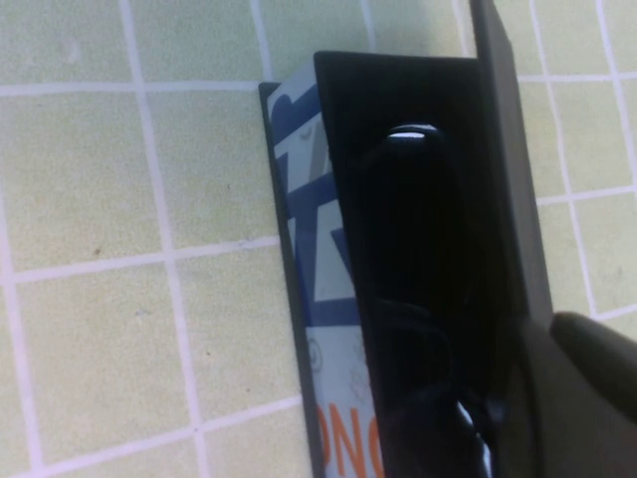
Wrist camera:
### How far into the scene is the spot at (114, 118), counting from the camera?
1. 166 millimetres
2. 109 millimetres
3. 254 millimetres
1

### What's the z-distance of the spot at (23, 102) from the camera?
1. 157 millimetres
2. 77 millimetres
1

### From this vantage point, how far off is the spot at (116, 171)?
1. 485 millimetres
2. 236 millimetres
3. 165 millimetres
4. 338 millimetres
3

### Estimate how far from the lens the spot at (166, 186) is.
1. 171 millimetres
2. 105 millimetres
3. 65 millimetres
1

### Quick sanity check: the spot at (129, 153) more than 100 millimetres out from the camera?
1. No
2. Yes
2

